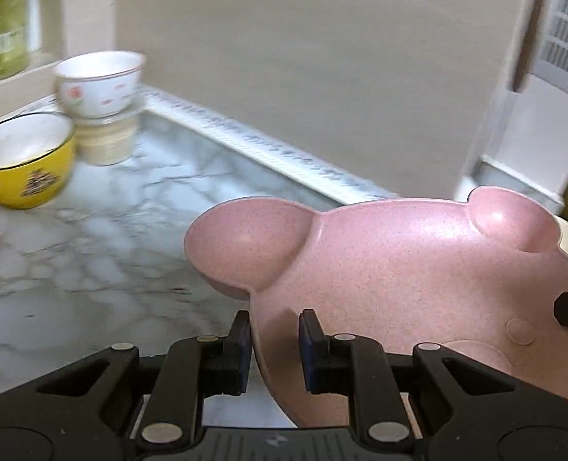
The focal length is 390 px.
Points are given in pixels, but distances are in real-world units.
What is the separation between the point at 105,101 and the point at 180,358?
1.263 feet

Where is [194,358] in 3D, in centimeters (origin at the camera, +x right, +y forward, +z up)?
(-2.1, 8.8, -3.1)

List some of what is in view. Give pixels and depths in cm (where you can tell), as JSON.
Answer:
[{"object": "white heart-print bowl", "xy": [100, 84], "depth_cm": 36.3}, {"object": "pink bear-shaped plate", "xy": [410, 275], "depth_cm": 19.6}, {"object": "yellow bowl", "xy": [22, 159]}]

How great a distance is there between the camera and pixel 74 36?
40.8 centimetres

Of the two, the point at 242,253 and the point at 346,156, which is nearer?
the point at 242,253

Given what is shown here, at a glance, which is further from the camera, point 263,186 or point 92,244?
point 263,186

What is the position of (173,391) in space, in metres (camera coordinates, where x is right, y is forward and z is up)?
(-0.023, 0.073, -0.033)

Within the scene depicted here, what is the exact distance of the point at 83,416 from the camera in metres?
0.060

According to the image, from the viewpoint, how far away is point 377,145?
1.109 ft

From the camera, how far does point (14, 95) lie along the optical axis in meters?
0.377

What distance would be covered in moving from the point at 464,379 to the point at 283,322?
89 millimetres

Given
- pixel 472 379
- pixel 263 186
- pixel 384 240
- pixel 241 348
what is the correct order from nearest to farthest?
pixel 472 379 → pixel 241 348 → pixel 384 240 → pixel 263 186

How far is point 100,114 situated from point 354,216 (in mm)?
337

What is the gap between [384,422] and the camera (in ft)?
0.205

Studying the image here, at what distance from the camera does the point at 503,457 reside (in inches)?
1.93

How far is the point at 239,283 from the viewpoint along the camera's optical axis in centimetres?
16.7

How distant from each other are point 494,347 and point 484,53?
0.688ft

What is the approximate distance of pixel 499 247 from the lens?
204 millimetres
